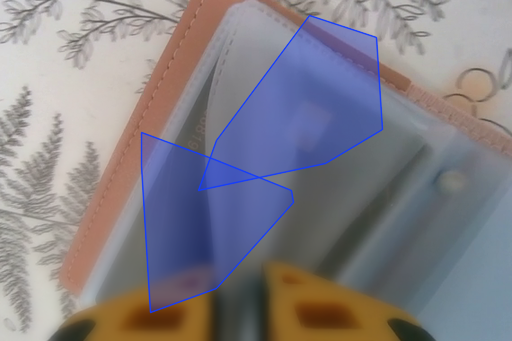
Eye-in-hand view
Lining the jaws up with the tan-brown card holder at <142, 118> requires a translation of 28 millimeters left and 36 millimeters up.
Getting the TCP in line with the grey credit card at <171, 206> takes 19 millimeters left and 14 millimeters up.
